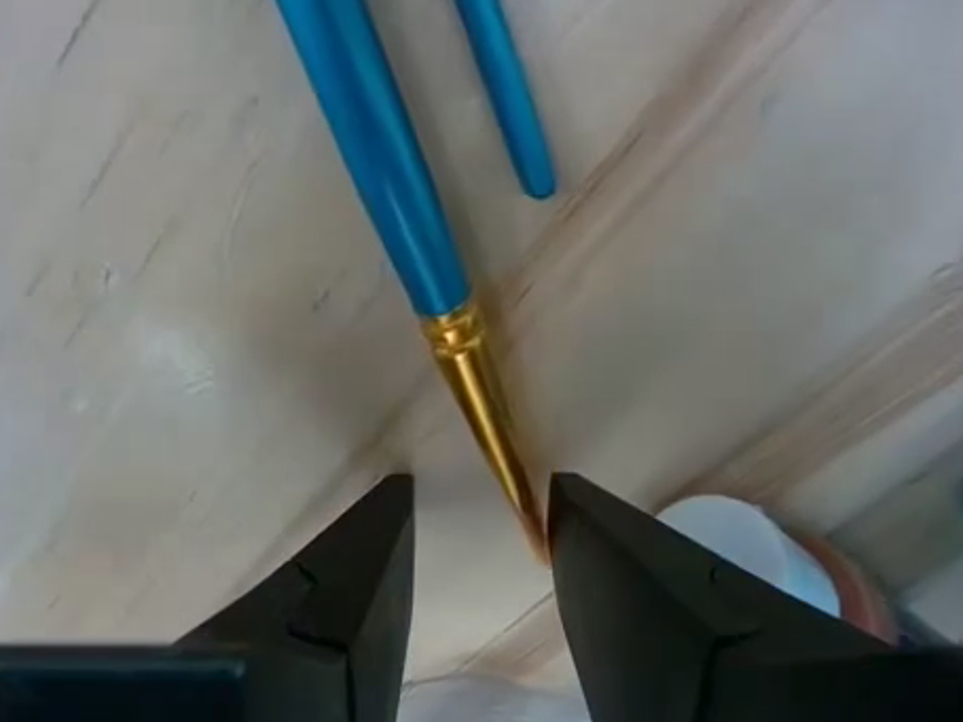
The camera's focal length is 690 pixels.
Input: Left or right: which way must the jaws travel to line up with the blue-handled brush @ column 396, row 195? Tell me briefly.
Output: Left, that's it.
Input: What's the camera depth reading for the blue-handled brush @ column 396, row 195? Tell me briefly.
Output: Roughly 7.2 cm from the viewpoint.
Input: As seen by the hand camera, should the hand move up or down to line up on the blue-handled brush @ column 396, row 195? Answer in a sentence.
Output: Camera frame says up.
